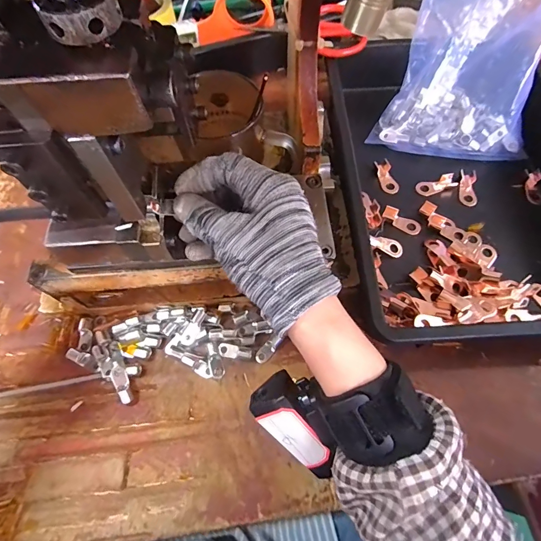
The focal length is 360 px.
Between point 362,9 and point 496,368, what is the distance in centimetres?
30.8

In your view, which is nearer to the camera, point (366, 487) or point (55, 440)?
point (366, 487)

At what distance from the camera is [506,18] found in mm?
375

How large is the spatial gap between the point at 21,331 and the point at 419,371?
37.5 cm

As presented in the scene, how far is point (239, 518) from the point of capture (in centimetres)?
28.4

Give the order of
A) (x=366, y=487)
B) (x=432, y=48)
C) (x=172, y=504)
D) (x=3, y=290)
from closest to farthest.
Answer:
(x=366, y=487) → (x=172, y=504) → (x=3, y=290) → (x=432, y=48)

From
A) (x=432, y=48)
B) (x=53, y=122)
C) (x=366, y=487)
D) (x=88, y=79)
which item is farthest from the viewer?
(x=432, y=48)

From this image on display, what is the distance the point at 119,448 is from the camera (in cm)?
30.7

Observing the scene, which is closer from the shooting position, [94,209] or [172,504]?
[94,209]

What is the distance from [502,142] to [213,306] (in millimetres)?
382

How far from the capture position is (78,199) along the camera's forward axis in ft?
0.623

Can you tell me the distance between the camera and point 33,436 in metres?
0.314

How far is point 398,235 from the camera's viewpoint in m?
0.379

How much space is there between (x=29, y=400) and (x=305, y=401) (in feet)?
0.837

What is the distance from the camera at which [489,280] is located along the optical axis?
13.17 inches

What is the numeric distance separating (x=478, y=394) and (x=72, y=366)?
1.190ft

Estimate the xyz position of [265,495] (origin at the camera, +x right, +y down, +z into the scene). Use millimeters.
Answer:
(-4, 176, 290)

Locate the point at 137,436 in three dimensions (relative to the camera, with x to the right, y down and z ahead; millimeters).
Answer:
(-111, 139, 311)

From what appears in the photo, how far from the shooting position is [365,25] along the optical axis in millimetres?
225

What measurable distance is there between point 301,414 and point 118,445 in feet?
0.571

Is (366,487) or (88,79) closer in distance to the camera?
(88,79)

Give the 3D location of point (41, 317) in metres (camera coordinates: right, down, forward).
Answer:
(-0.224, 0.046, 0.359)

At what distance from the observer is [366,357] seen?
0.649ft
